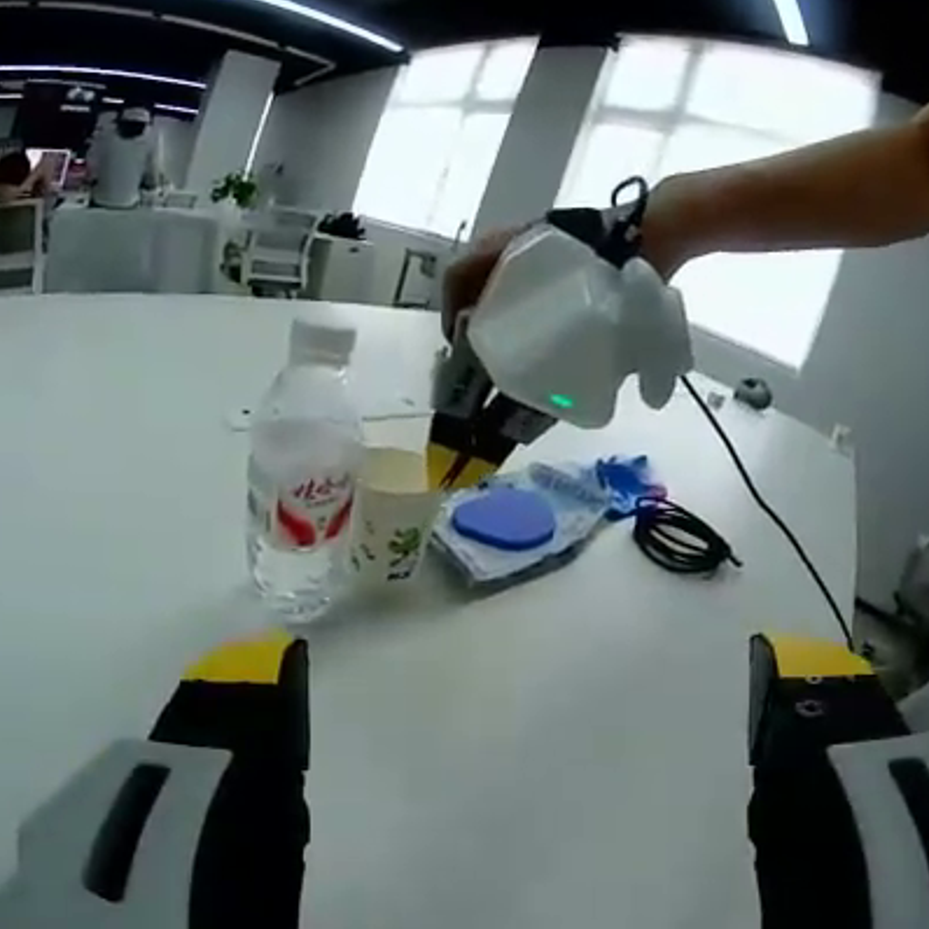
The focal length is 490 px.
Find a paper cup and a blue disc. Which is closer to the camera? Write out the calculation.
Paper cup: pixel (393, 514), depth ≈ 27.6 cm
Blue disc: pixel (503, 519), depth ≈ 42.7 cm
Depths: 27.6 < 42.7
Closer to the camera: paper cup
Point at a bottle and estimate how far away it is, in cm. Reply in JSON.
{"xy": [306, 425], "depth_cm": 21.4}
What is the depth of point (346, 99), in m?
4.284
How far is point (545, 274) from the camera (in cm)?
19.6
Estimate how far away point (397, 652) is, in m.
0.262
